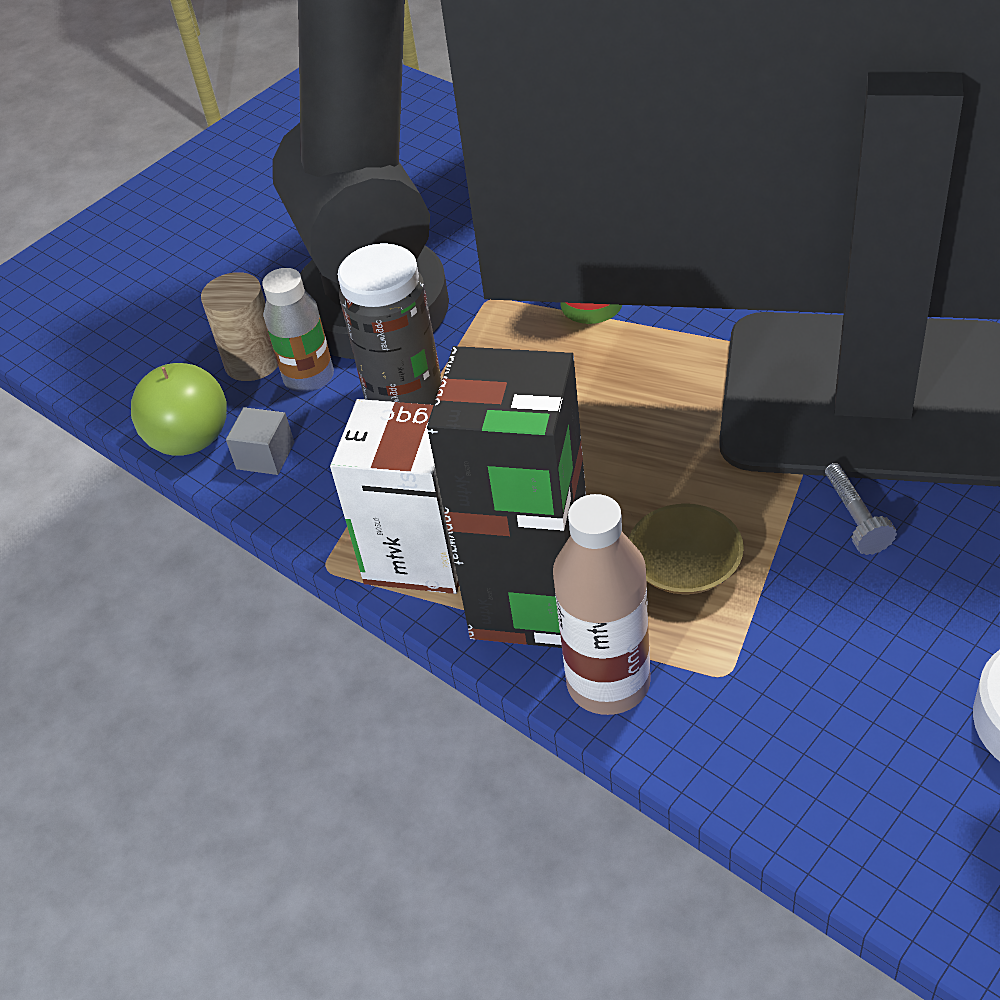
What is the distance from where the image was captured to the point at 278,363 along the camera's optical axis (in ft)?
3.658

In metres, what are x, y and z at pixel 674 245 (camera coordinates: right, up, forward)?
(0.122, 0.179, 0.974)

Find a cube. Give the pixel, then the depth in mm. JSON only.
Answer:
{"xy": [260, 440], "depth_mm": 1042}

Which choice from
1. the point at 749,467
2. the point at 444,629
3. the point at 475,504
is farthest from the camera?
the point at 749,467

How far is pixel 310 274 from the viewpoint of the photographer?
1170 mm

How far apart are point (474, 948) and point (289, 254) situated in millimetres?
748

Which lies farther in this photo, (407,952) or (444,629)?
(407,952)

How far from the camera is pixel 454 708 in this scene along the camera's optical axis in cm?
167.6

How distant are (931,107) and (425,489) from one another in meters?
0.386

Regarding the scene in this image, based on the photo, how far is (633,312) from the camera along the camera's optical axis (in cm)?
114.8

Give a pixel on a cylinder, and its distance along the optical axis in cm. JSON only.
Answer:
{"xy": [239, 325], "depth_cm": 109.8}

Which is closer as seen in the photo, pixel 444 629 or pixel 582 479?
pixel 582 479

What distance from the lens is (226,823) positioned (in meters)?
1.603

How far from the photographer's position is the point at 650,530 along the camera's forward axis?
3.184ft

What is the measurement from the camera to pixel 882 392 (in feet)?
3.300

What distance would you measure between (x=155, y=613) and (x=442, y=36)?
1437 mm

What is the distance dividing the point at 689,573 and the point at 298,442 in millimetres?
331

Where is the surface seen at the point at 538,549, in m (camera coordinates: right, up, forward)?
(0.024, -0.030, 0.853)

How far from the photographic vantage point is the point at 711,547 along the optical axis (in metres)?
0.966
